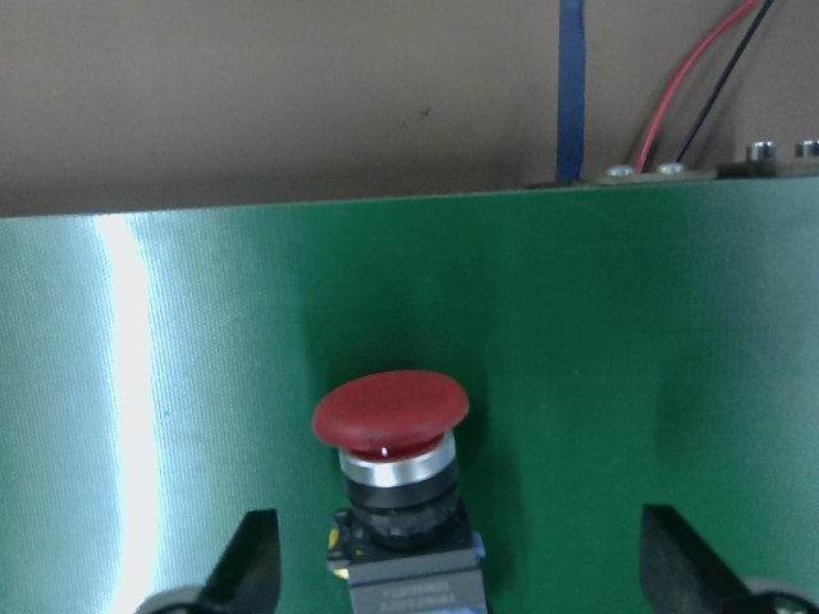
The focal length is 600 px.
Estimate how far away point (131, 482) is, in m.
0.17
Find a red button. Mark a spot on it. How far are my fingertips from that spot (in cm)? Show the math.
Where the fingertips would meet: at (455, 521), depth ≈ 16.0 cm
Red button: at (385, 416), depth ≈ 14.4 cm
Ahead = object depth − fingertip depth = 14.4 − 16.0 = -1.6 cm
Right of the fingertips ≈ -1.8 cm
Down from the fingertips ≈ -3.1 cm
Total distance = √(ahead² + right² + down²) = √((-1.6)² + (-1.8)² + (-3.1)²) = 3.9 cm
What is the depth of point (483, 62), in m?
0.22
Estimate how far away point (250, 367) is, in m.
0.17
